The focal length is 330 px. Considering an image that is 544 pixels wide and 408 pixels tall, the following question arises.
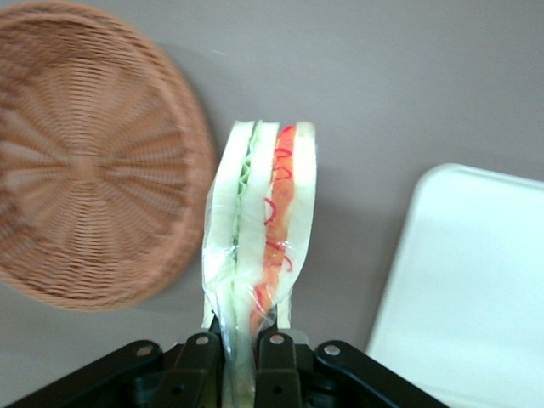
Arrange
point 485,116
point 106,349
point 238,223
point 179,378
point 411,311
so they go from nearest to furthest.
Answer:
point 179,378
point 238,223
point 485,116
point 411,311
point 106,349

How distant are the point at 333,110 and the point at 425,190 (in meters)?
0.12

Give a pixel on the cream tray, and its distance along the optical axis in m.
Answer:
(475, 290), 0.344 m

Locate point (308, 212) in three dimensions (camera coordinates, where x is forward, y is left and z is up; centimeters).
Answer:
(13.9, -1.5, -0.2)

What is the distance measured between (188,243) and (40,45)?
240 millimetres

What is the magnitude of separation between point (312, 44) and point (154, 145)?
0.19 meters

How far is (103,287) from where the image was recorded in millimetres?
353

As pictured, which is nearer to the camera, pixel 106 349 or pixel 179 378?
pixel 179 378

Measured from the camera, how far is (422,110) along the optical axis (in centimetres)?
32.2

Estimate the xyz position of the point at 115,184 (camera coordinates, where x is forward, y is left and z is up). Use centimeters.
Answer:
(35.5, 17.2, 2.6)

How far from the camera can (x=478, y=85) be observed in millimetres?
313

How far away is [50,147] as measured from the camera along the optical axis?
357 millimetres

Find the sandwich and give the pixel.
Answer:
[263,229]

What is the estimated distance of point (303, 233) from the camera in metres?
0.14

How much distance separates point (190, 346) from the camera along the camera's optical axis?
0.372 feet

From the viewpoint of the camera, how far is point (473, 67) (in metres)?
0.31

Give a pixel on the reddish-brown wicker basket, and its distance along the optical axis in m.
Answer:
(86, 171), 0.356 m

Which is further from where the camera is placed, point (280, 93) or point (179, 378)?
point (280, 93)

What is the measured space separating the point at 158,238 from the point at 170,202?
4.3 cm

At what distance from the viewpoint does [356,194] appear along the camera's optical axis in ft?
1.12
